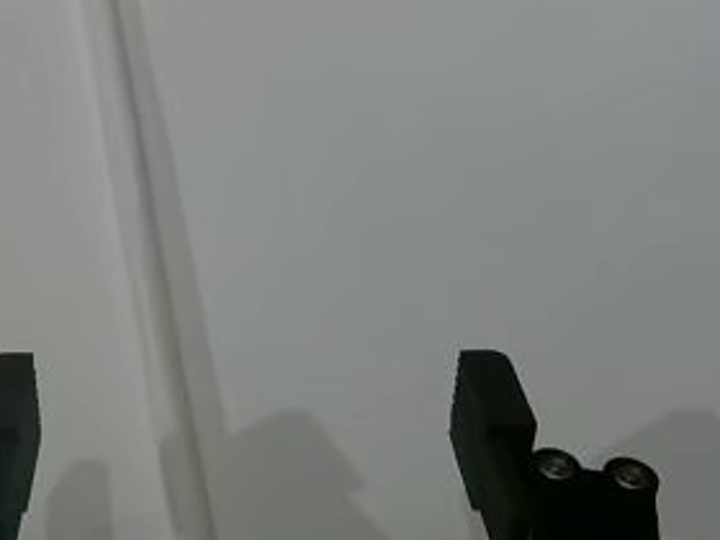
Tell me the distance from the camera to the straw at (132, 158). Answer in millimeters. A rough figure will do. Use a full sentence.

By my estimate, the straw at (132, 158) is 240 millimetres from the camera.

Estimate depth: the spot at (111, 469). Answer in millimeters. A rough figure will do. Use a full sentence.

The spot at (111, 469) has a depth from the camera of 202 millimetres.

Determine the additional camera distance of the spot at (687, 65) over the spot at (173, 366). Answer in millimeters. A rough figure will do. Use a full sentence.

Seen from the camera, the spot at (687, 65) lies further off than the spot at (173, 366) by about 66 millimetres.

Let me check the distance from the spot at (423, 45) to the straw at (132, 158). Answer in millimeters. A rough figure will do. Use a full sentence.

The distance of the spot at (423, 45) from the straw at (132, 158) is about 85 millimetres.

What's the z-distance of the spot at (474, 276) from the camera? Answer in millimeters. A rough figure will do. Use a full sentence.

The distance between the lens and the spot at (474, 276) is 240 millimetres.

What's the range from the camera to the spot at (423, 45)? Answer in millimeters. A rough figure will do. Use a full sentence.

From where the picture was taken, the spot at (423, 45) is about 272 millimetres away.

